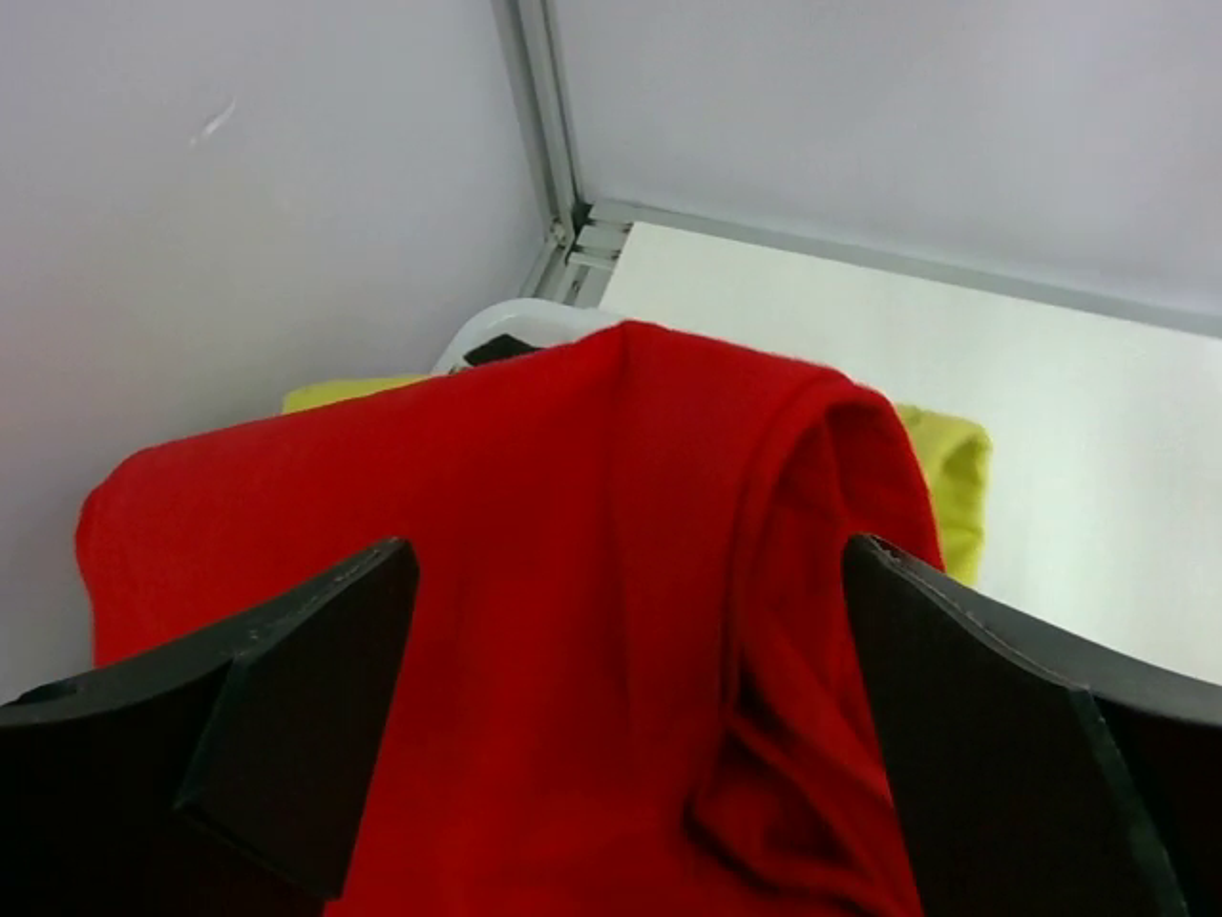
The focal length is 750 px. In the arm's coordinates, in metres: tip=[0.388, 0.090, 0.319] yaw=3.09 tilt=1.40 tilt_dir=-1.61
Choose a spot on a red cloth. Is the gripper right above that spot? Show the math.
Red cloth: at (631, 730)
Spot straight below the gripper: (627, 568)
Error right in the image: about -0.001 m
Error up in the image: about -0.028 m
Image right, in the arm's axes = (cos(yaw), sin(yaw)) = (cos(3.09), sin(3.09)) = (-0.999, 0.052)
Image up, in the arm's axes = (-sin(yaw), cos(yaw)) = (-0.052, -0.999)
Move = error right * image right + error up * image up = -0.001 * (-0.999, 0.052) + (-0.028) * (-0.052, -0.999) = (0.002, 0.028) m
Target = tip + move = (0.388, 0.090) + (0.002, 0.028) = (0.390, 0.118) m
Length of the move = sqrt(0.002^2 + 0.028^2) = 0.028 m
Lined up (within 0.02 m)? 0.028 >= 0.02, so no
